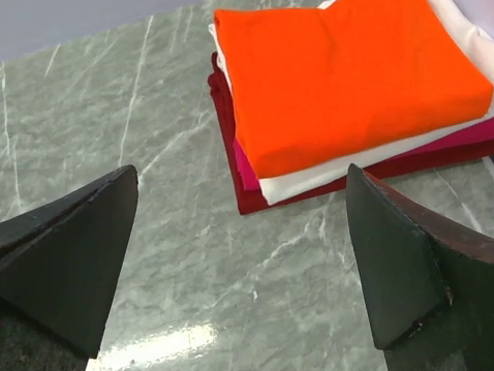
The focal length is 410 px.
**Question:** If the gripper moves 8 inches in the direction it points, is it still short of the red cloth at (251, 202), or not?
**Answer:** No.

